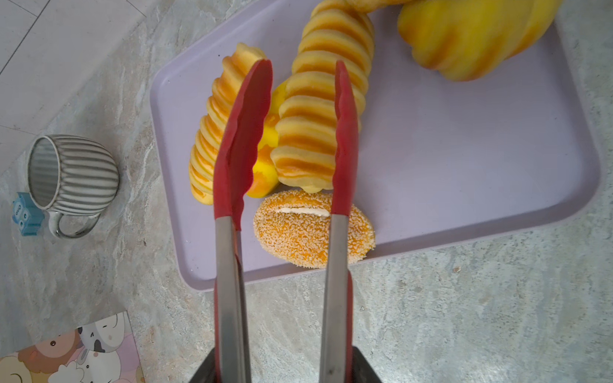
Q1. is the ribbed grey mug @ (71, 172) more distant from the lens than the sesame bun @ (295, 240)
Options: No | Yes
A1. Yes

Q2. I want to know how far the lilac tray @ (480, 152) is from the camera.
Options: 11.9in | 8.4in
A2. 8.4in

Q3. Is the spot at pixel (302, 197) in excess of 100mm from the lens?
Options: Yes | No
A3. Yes

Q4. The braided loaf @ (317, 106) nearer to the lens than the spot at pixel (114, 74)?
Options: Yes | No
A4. Yes

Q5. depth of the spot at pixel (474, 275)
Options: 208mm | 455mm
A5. 208mm

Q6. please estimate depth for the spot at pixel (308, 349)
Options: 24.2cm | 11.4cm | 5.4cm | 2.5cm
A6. 24.2cm

